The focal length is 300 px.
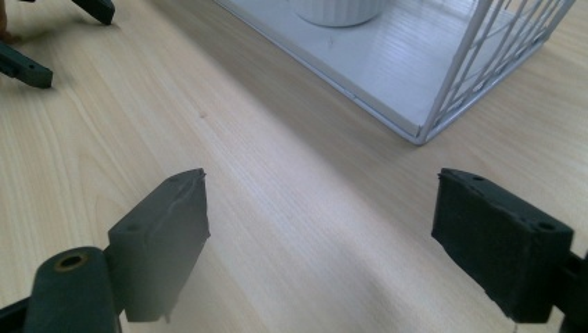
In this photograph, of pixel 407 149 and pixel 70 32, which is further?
pixel 70 32

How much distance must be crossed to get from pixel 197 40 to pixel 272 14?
70 mm

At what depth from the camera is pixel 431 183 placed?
17.2cm

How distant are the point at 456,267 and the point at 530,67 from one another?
0.575ft

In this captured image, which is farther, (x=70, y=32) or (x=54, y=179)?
(x=70, y=32)

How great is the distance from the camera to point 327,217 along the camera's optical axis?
0.538 feet

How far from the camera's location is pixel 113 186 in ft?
0.600

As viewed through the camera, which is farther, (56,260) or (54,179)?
(54,179)

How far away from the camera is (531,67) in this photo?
0.733ft

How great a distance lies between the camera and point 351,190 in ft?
0.566

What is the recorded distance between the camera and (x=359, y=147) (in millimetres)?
189

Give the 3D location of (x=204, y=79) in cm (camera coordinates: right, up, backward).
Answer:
(-6.9, 6.7, -23.5)

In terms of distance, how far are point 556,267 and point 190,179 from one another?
0.303ft

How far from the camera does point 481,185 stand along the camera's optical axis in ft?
0.273

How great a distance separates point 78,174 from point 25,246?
1.88 inches

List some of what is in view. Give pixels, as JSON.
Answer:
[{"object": "mug", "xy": [340, 11]}]

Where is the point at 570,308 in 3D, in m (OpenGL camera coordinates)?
(0.057, -0.030, -0.062)

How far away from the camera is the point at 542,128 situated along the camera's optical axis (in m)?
0.191
